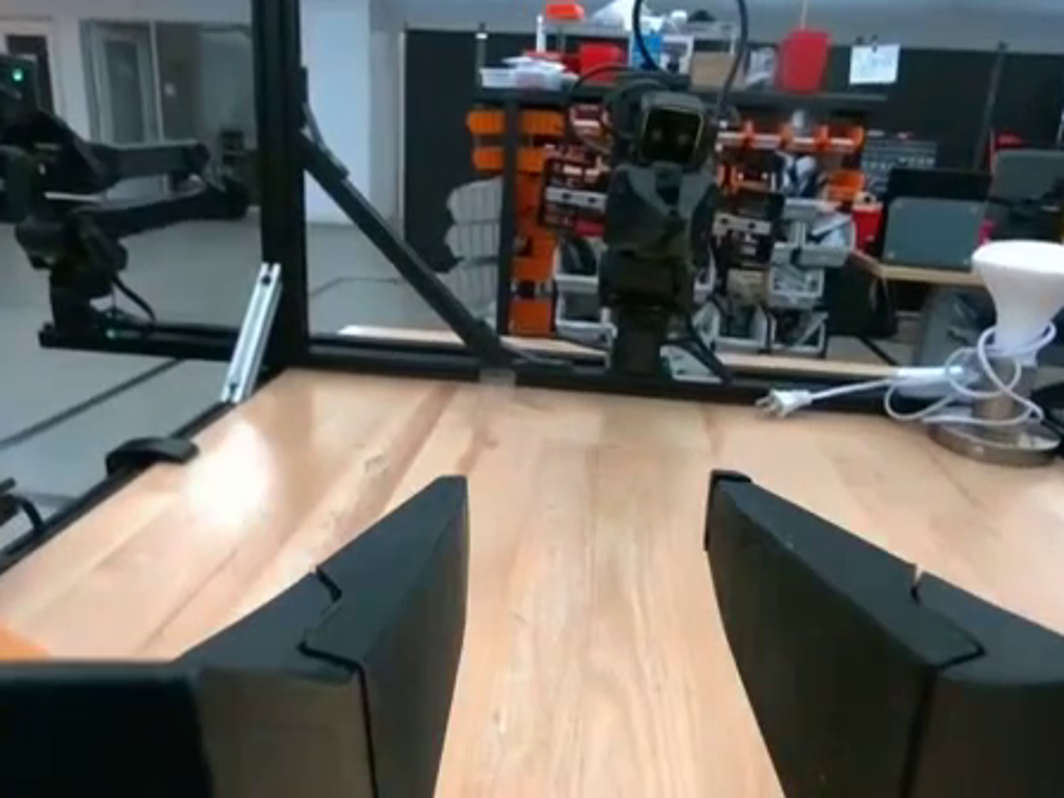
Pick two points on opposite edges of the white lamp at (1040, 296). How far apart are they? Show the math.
Real size ≈ 8.7 cm
Edges: (1040, 241), (1040, 345)
Apparent size = 345 − 241 = 104 px
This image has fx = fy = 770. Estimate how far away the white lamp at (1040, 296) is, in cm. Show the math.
Depth = focal length × real size / apparent size = 770 × 8.7 / 104 = 64.4 cm
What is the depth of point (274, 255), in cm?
76.1
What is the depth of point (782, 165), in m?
2.171
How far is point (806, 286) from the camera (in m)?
2.291
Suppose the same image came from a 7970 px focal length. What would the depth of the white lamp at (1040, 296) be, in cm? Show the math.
Depth = focal length × real size / apparent size = 7970 × 8.7 / 104 = 666.7 cm
